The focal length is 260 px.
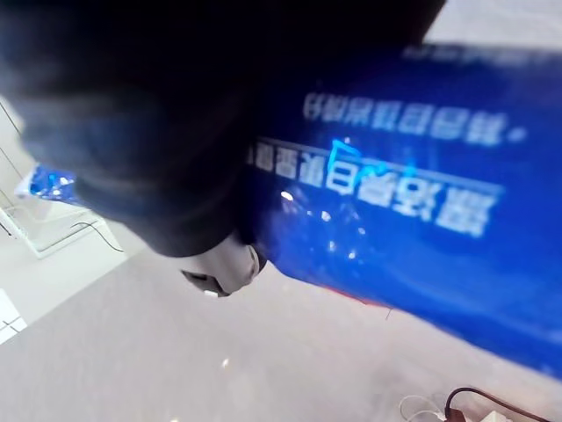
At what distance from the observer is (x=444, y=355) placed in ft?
1.829

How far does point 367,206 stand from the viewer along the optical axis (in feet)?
0.235

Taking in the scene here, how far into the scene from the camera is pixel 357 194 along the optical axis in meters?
0.072

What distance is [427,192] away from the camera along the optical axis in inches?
2.44

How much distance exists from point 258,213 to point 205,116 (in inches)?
1.23

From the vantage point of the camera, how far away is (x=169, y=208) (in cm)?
7.0

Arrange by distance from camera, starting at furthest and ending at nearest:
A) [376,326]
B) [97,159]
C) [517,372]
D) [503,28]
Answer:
[376,326]
[517,372]
[503,28]
[97,159]

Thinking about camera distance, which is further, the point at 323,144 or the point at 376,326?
the point at 376,326

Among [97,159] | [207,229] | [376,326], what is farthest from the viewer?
[376,326]

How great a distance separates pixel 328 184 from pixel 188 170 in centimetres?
3.8

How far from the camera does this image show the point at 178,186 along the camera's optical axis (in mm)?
66

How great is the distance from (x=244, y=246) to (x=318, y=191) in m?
0.033

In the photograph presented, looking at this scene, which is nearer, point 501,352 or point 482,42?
point 501,352

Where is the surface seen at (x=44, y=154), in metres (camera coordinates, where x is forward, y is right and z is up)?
(0.063, -0.054, 0.016)

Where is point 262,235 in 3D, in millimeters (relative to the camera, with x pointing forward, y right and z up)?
(82, -3, -5)

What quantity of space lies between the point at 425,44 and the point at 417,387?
0.810 metres

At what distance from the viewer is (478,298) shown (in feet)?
0.205

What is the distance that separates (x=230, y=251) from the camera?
0.090 meters

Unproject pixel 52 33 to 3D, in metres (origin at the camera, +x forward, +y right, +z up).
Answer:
(0.042, -0.035, 0.030)

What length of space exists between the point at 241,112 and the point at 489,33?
0.360 meters

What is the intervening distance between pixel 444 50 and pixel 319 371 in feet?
3.055

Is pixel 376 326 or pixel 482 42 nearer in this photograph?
pixel 482 42

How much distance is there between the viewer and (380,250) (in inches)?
2.89
